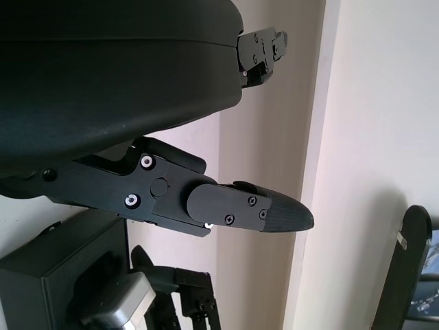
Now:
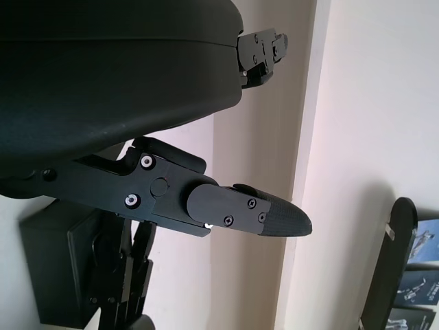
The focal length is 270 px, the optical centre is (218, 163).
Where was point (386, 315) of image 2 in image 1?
[399, 327]
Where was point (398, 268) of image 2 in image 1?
[412, 278]
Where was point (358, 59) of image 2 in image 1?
[368, 62]
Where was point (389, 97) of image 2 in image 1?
[401, 102]
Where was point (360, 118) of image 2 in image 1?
[370, 124]
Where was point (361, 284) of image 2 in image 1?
[371, 293]
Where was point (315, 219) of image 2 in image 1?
[324, 228]
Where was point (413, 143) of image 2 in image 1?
[427, 149]
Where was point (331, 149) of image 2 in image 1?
[340, 156]
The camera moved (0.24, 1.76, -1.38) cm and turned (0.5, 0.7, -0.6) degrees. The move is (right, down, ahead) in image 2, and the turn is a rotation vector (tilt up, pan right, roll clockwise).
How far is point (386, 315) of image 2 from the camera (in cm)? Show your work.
Same point in image 1: (399, 327)
Lens distortion: small
With the camera's turn undone = (399, 327) rotated by (-0.5, -0.7, 0.6) degrees = (393, 331)
Parallax in y = 331 − 315 = 16 px
Pixels from centre = 331 − 163 = 168 px
Depth = (focal length × move down − pixels from centre × move ahead) ÷ parallax = (270 × 1.76 − 168 × (-1.38)) ÷ 16 = (475.2 − (-231.84)) ÷ 16 = 707.04 ÷ 16 = 44.2 cm
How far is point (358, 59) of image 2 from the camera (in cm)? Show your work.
Same point in image 1: (368, 62)
Lens distortion: small
With the camera's turn undone = (368, 62) rotated by (-0.5, -0.7, 0.6) degrees = (364, 67)
Parallax in y = 67 − 59 = 8 px, too small to triangulate
Estimated depth ≈ 40.2 cm
